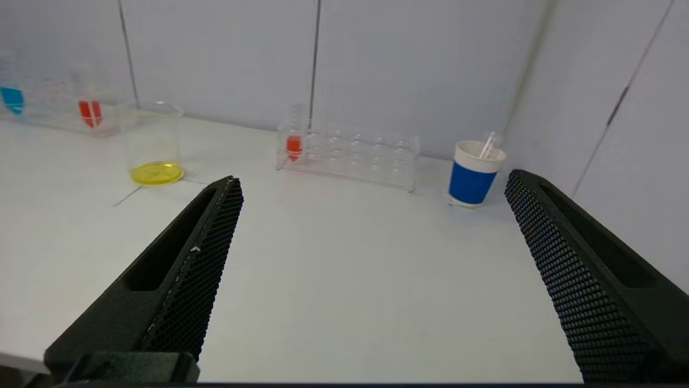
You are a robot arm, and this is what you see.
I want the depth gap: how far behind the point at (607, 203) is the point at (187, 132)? 11.6 in.
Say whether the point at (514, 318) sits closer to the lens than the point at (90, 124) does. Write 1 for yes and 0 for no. 1
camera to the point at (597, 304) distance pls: 3.1 in.
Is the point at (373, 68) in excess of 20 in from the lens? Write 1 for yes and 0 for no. 1
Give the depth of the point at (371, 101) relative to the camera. 28.3 in.
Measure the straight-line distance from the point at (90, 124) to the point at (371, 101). 20.8 in.
